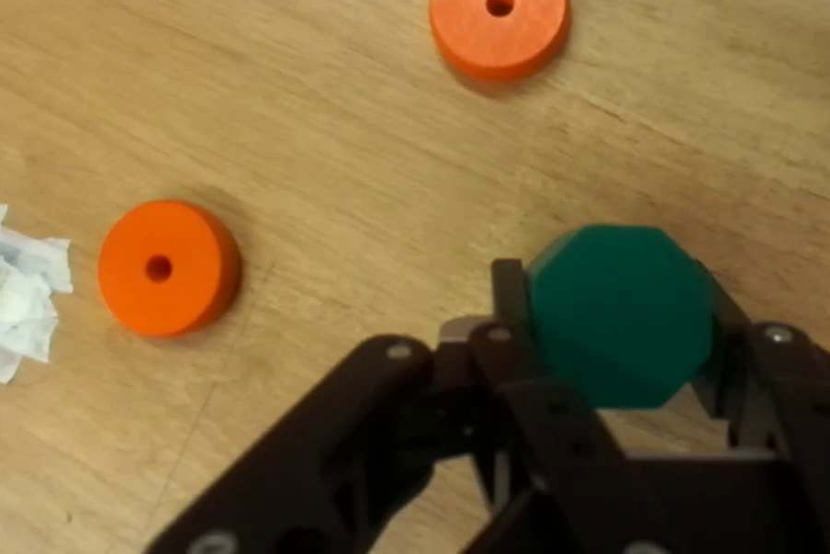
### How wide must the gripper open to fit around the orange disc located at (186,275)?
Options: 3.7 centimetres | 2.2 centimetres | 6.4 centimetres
3.7 centimetres

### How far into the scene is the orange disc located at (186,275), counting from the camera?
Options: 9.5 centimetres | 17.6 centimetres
17.6 centimetres

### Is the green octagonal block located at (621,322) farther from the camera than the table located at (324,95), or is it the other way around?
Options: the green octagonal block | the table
the table

